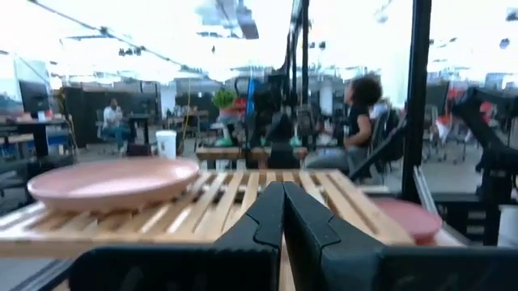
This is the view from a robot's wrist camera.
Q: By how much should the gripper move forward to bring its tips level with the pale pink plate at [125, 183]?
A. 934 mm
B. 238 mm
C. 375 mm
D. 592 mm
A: B. 238 mm
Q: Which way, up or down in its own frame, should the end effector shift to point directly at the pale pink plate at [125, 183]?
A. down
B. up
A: A. down
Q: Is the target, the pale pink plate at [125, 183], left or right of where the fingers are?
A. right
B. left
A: B. left
